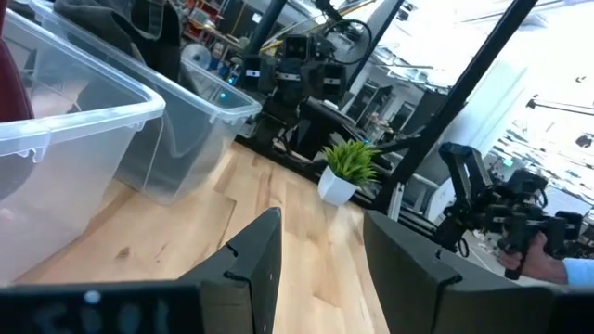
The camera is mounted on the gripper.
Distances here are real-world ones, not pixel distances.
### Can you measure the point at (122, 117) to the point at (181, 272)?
~17.5 centimeters

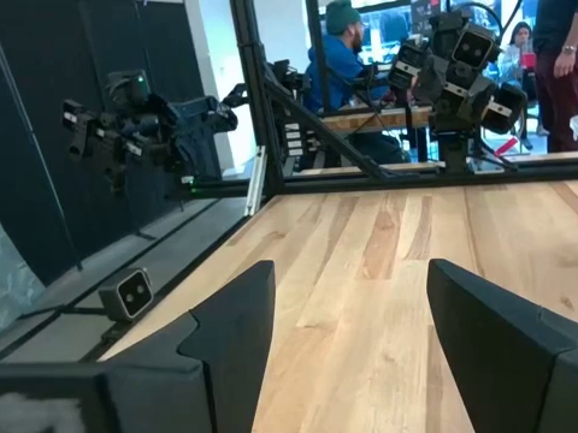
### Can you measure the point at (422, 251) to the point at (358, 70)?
~178.7 centimeters

